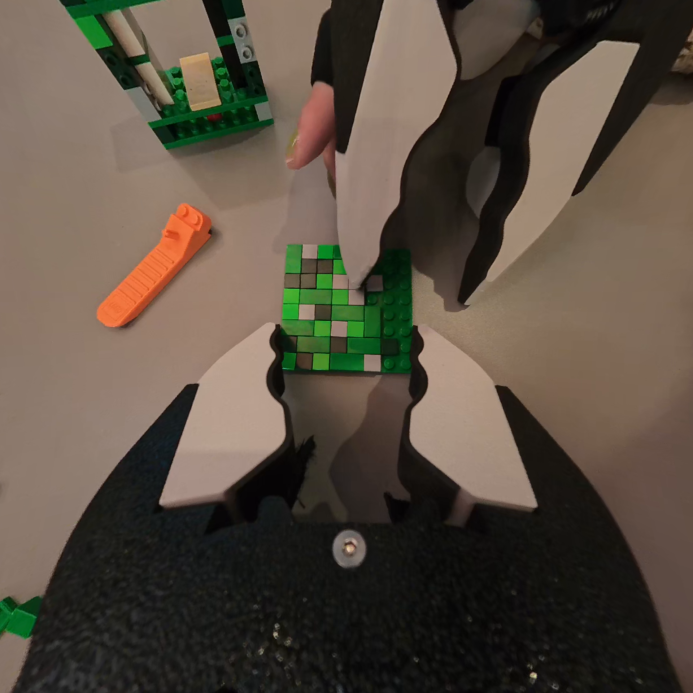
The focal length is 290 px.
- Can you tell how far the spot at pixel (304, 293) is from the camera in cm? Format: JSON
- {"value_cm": 14}
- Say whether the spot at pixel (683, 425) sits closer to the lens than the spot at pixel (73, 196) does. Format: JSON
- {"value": true}
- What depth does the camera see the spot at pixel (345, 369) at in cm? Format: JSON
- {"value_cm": 14}
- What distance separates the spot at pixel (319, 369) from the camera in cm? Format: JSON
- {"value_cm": 14}
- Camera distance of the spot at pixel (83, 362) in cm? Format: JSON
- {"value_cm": 14}
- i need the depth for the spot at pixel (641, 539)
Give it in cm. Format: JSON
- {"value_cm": 13}
